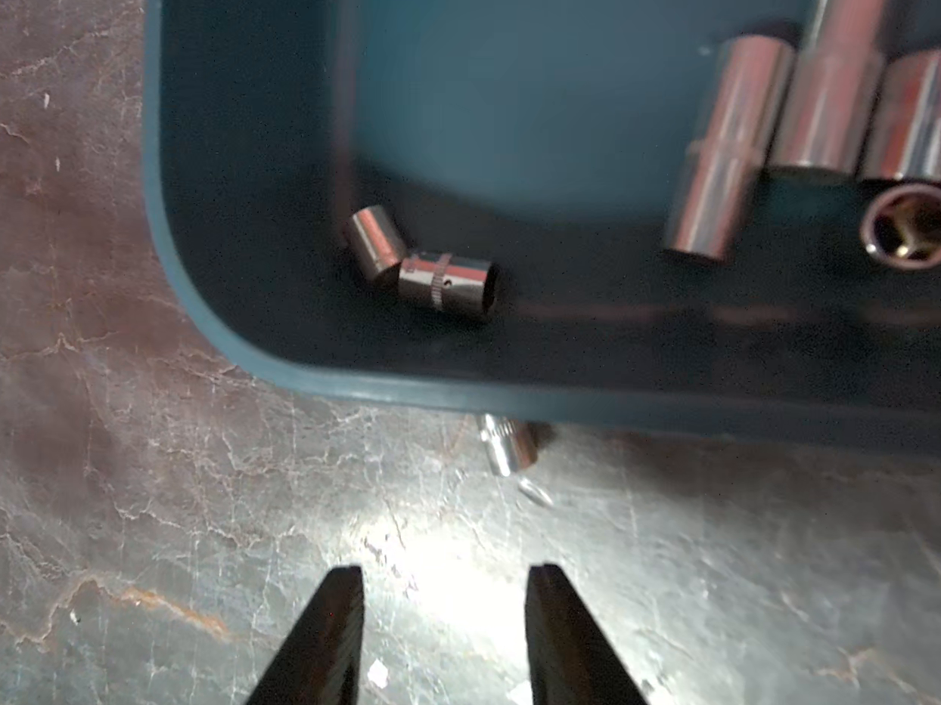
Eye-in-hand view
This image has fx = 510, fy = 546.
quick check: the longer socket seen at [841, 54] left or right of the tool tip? right
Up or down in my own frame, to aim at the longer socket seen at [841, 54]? up
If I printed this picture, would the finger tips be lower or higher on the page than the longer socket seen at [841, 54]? lower
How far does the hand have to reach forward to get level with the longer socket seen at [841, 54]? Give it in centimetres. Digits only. 5.9
